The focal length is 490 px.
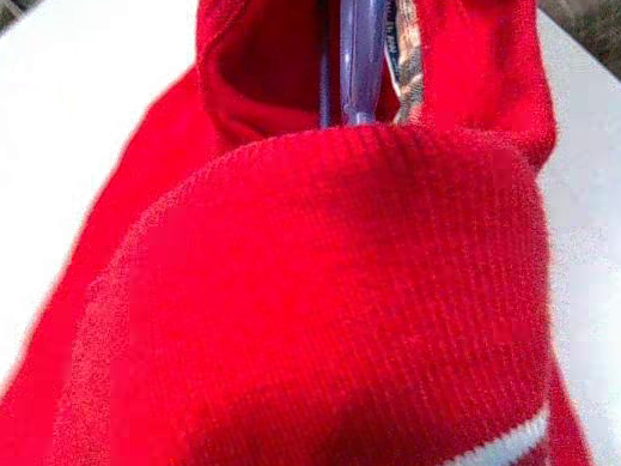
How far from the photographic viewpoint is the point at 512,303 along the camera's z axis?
0.190ft

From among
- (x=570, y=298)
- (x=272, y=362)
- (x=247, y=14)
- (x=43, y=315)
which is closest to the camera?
(x=272, y=362)

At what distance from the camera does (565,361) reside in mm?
177

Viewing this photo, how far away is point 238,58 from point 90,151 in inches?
11.93

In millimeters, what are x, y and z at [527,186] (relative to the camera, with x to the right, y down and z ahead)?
(28, -6, 64)

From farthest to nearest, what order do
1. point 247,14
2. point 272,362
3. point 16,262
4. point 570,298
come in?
point 16,262 > point 570,298 > point 247,14 > point 272,362

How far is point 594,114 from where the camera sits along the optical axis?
0.212 m

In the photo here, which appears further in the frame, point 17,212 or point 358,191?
point 17,212

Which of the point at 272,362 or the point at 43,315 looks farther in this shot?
the point at 43,315

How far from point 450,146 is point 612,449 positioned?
156 millimetres

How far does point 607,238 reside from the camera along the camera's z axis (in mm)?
188

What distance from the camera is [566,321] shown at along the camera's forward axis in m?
0.182

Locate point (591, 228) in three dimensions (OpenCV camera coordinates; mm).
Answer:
(111, -2, 192)

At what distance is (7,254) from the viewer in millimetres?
397

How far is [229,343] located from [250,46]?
11.8cm

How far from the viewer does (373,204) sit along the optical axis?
2.13 inches

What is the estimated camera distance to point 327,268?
53 millimetres

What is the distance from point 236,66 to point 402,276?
115mm

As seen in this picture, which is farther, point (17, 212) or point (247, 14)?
point (17, 212)

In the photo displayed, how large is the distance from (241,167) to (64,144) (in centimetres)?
43.5

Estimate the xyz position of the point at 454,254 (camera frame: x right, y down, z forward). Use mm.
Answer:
(16, 3, 55)

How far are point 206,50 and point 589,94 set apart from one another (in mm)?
172

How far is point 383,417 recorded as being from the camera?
5.3 centimetres
